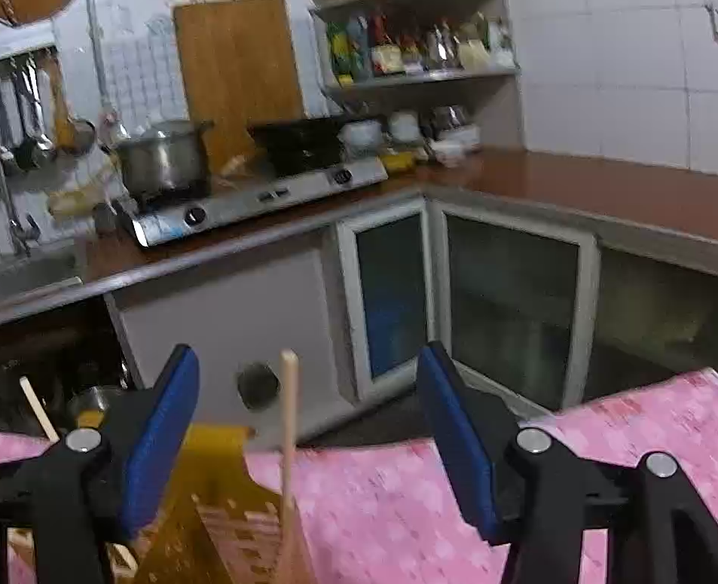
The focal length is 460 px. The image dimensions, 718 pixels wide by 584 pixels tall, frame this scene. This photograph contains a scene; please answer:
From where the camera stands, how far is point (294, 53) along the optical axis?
1524 mm

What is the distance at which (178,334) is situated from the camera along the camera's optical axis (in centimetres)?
107.8

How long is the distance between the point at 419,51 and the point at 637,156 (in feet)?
2.828

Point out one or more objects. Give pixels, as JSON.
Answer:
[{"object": "chopstick", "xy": [289, 435]}]

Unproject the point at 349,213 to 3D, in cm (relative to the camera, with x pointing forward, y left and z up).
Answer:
(119.2, 2.3, 20.2)

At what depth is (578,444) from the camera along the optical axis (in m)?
0.380

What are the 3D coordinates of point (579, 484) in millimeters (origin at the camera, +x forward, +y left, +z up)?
(71, -39, -35)

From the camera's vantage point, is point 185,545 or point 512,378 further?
point 512,378

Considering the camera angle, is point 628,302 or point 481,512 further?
point 628,302

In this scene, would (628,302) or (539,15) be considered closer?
(628,302)

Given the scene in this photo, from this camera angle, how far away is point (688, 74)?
99.3cm

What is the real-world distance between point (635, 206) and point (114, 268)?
1.178 meters

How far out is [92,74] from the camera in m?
1.168

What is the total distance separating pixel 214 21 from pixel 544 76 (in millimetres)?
1174

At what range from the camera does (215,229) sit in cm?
108.6

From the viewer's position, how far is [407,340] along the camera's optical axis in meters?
1.477

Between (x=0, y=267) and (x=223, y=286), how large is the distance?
70.0 cm

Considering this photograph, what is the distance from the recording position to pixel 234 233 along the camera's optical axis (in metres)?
1.057
